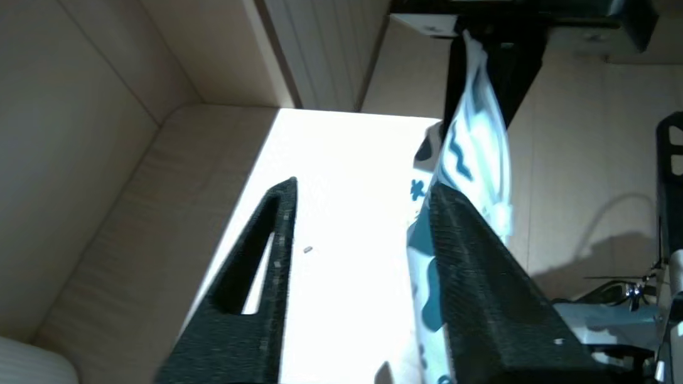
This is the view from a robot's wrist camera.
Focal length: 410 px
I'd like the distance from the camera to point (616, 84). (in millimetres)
about 1364 millimetres
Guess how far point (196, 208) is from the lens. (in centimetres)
about 42.7 centimetres
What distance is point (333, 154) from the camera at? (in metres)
about 0.432 metres
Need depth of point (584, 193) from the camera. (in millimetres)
about 1174 millimetres
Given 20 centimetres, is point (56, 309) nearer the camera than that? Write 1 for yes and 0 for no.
0
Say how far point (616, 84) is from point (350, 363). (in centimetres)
about 146.0 centimetres
